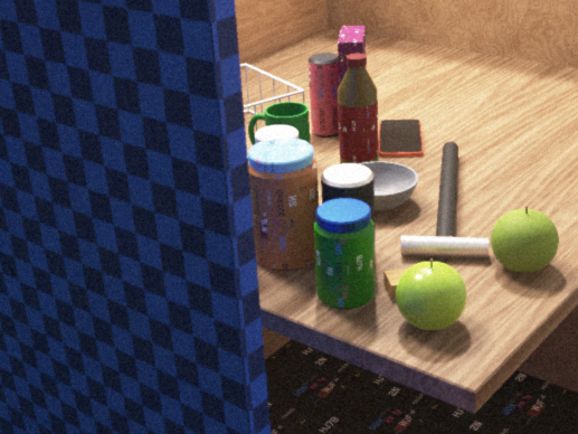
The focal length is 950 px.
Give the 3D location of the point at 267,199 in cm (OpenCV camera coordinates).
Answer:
(-2.6, -2.1, 116.5)

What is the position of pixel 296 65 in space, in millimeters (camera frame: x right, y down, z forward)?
(16, -314, 1967)

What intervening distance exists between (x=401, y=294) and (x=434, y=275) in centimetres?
4.2

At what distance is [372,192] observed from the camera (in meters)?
1.176

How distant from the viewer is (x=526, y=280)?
1.161m

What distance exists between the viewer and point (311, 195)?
3.862 ft

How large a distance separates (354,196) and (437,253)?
14.2 cm

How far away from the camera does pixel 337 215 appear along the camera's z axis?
3.563 ft

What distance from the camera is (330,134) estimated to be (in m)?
1.601

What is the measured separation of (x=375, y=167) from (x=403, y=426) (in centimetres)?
86.7

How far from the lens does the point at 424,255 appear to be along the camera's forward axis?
3.998 feet

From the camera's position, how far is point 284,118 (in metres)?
1.424

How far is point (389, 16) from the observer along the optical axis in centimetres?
207.7

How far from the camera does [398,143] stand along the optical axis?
1544 mm

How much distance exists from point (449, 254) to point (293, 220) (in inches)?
8.15

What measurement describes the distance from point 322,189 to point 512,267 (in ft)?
0.825

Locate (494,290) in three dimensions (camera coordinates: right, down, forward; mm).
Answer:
(249, 88, 1144)

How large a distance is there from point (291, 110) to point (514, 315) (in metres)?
0.548
